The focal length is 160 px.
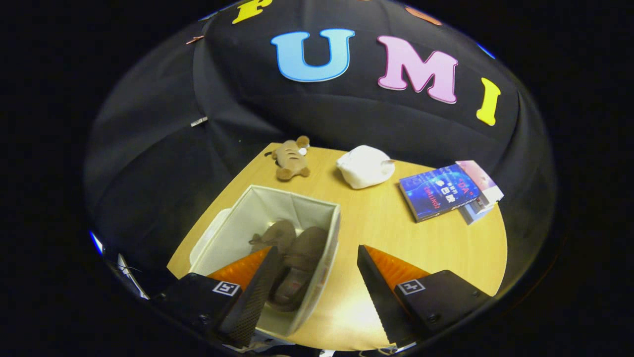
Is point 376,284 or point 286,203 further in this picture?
point 286,203

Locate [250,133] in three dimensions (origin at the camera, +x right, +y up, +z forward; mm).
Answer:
(-414, 350, 852)

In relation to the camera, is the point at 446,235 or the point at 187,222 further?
the point at 187,222

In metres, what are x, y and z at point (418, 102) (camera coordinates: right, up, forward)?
(0.393, 0.380, 0.490)

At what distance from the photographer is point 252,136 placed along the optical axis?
868 mm

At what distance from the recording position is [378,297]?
7.9 centimetres

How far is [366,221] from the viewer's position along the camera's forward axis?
435 millimetres

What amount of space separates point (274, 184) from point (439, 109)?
2.495 feet

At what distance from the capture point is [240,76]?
1.852 feet

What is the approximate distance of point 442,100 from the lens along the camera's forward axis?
0.437 meters

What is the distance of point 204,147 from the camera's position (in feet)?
2.539

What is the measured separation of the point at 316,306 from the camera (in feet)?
0.860

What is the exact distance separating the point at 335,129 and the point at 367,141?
160mm

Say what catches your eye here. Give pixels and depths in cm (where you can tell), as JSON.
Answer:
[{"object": "lid", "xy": [208, 237]}, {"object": "brown plush toy", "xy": [292, 158], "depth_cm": 58.0}, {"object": "white fabric storage box", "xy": [317, 210], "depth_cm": 29.7}]

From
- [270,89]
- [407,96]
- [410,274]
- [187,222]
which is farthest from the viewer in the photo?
[187,222]

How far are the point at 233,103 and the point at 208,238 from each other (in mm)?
809

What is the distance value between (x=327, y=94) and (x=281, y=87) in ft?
0.722

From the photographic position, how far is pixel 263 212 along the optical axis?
360mm
